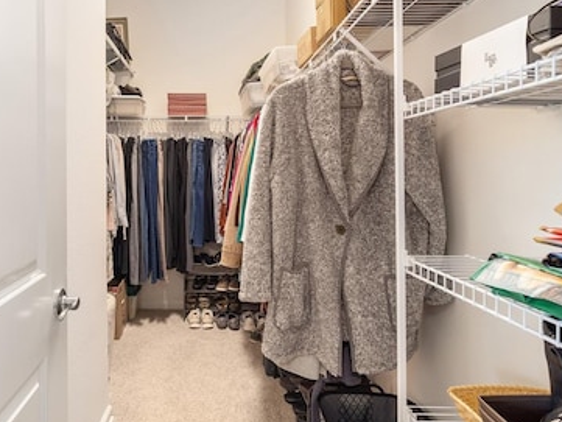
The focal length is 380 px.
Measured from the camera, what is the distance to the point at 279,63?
207cm

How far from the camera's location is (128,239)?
2515 millimetres

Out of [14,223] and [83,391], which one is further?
[83,391]

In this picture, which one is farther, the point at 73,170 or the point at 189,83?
the point at 189,83

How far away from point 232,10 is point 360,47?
203cm

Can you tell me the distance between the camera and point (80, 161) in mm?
1202

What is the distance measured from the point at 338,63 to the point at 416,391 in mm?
1169

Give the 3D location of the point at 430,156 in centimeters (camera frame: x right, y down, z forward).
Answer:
(42, -17, 126)

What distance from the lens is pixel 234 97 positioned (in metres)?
3.11

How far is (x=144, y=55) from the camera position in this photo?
115 inches

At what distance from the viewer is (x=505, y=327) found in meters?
1.14

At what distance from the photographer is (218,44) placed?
9.96ft

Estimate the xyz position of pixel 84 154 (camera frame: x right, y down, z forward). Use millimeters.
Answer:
(-706, -200, 1249)

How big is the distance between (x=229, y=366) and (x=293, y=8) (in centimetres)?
251

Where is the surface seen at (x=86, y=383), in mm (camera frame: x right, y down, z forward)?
(-721, 633, 1350)

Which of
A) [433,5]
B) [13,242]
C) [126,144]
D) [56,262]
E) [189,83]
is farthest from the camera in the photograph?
[189,83]

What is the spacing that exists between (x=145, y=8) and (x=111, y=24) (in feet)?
2.07

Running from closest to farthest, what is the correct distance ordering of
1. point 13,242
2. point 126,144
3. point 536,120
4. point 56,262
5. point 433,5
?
point 13,242, point 56,262, point 536,120, point 433,5, point 126,144

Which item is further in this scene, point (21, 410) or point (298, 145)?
point (298, 145)

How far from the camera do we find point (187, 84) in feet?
9.93

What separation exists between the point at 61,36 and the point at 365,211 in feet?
3.35

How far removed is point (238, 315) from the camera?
2.91m

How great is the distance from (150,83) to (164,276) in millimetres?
1580
